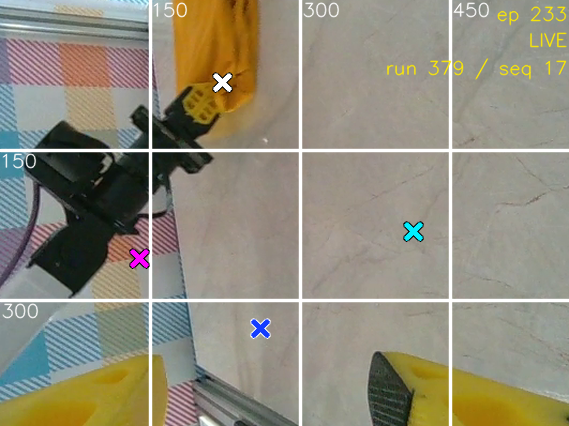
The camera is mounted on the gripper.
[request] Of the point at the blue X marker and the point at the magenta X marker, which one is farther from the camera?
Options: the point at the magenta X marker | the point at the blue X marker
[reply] the point at the magenta X marker
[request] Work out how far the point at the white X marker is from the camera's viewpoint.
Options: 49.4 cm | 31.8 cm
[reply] 49.4 cm
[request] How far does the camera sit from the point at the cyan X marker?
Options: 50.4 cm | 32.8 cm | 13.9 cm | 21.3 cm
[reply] 32.8 cm
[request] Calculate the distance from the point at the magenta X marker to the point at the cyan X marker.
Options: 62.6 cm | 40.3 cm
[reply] 62.6 cm
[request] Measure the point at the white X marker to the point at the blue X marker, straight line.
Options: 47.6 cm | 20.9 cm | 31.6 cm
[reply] 31.6 cm
